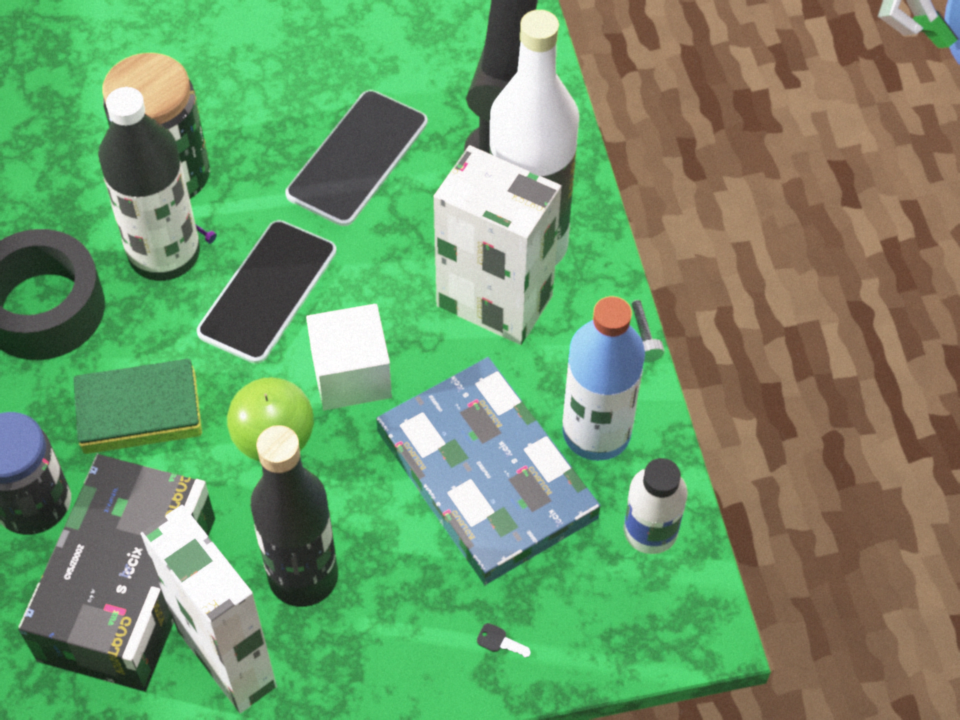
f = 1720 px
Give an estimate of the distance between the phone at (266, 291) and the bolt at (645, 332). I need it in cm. Approximately 35 cm
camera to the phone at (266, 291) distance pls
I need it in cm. Approximately 160 cm
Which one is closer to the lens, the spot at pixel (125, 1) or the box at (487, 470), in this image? The box at (487, 470)
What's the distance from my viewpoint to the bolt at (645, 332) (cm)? Approximately 157 cm
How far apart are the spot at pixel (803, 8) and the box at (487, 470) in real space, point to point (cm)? Approximately 176 cm
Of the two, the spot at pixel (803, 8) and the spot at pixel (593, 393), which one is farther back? The spot at pixel (803, 8)
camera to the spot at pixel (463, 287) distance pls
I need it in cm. Approximately 155 cm
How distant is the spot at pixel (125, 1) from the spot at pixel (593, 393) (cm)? Approximately 72 cm
